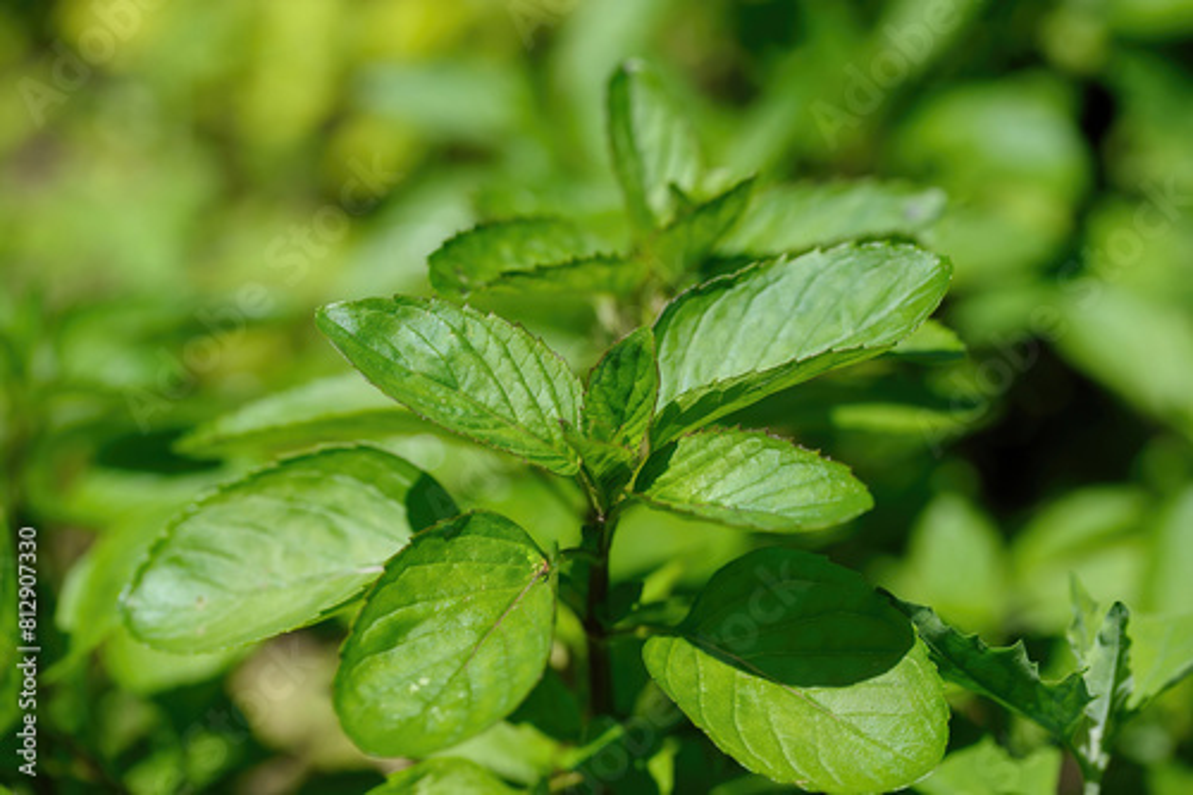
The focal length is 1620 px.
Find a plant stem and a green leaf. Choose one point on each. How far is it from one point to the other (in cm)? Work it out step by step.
Plant stem: at (600, 612), depth ≈ 22.6 cm
Green leaf: at (280, 547), depth ≈ 23.0 cm
Gap in the image plane ≈ 4.6 cm
Depth gap = 23.0 − 22.6 = 0.4 cm
Distance = √(gap in the image plane² + depth gap²) = √(4.6² + 0.4²) = 4.6 cm
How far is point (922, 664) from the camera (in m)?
0.210
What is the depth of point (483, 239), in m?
0.241
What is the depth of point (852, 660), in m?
0.212
